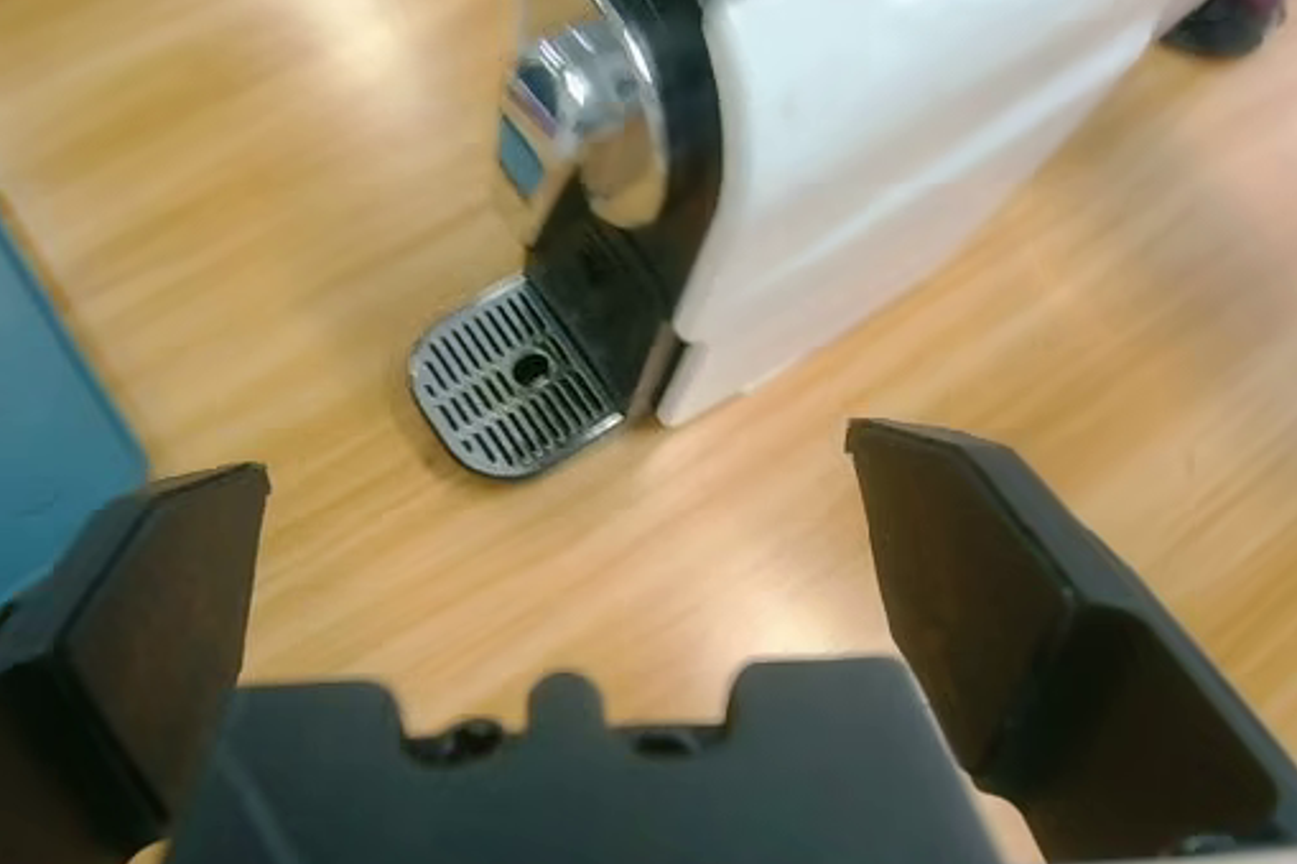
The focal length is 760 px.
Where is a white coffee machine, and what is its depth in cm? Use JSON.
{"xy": [793, 67], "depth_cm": 17.0}
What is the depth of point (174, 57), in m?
0.390
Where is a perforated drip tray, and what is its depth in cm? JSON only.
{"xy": [505, 391], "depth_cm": 33.7}
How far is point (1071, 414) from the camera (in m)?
0.381
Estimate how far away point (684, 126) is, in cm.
18.8
